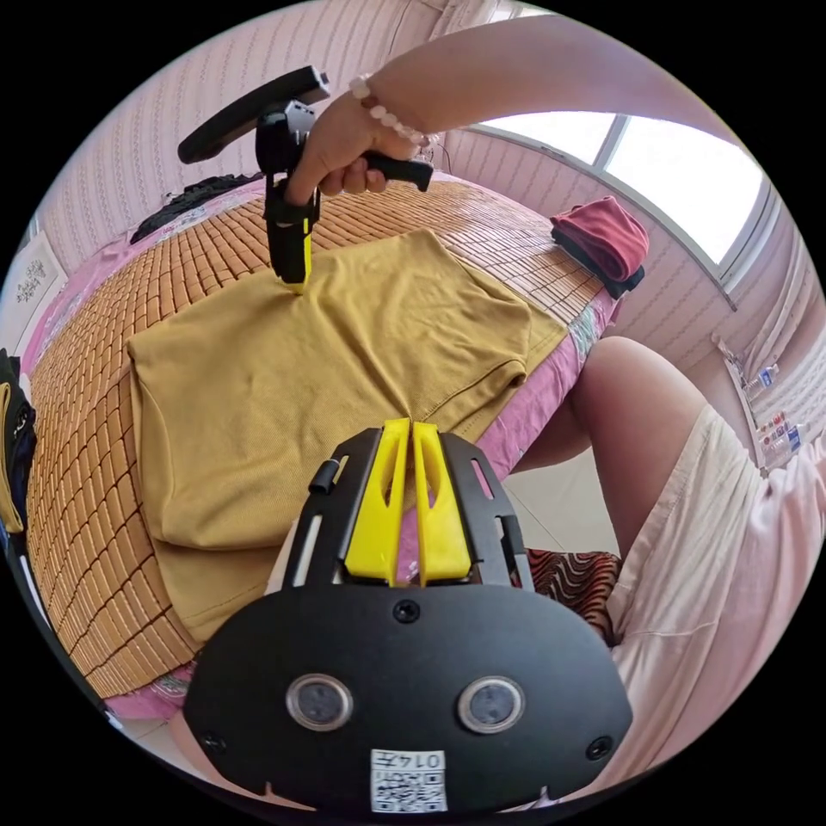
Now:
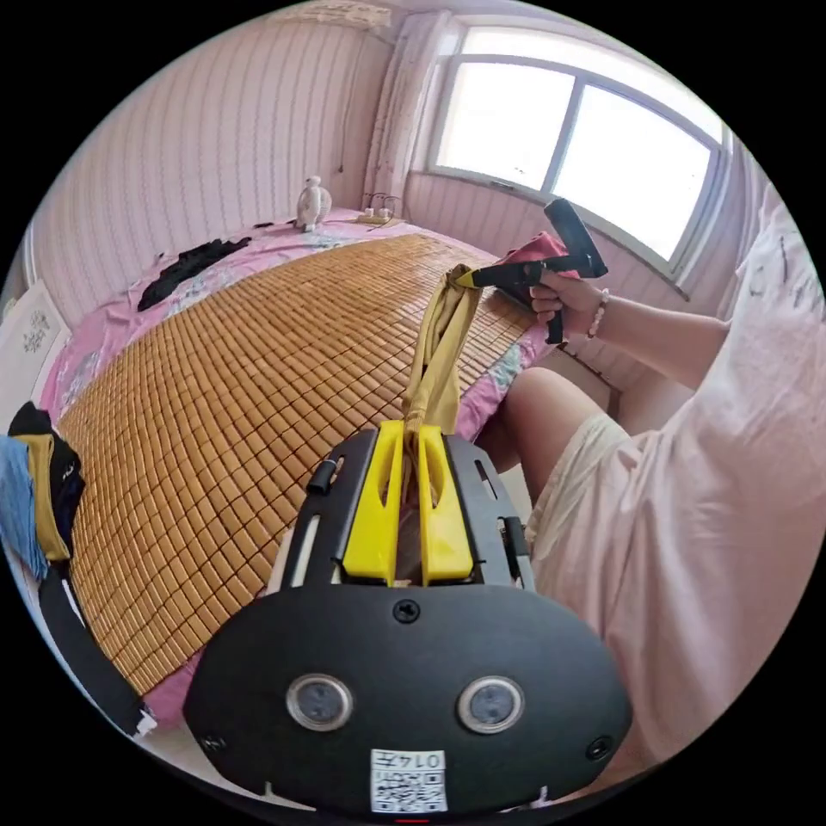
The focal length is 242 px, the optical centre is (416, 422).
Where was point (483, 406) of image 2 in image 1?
[565, 373]
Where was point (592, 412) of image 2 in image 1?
[706, 406]
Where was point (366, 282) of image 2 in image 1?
[402, 208]
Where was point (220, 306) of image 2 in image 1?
[215, 227]
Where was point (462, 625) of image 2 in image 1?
on the gripper
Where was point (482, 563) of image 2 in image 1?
on the gripper
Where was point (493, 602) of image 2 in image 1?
on the gripper
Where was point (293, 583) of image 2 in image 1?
on the gripper
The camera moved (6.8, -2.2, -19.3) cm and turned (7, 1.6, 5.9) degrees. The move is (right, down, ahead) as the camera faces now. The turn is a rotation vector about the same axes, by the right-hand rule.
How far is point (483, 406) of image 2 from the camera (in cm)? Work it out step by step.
Same point in image 1: (565, 373)
Lens distortion: too large to triangulate
Depth ≈ 55.5 cm
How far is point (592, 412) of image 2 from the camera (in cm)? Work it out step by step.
Same point in image 1: (706, 406)
Lens distortion: too large to triangulate
Depth ≈ 40.0 cm
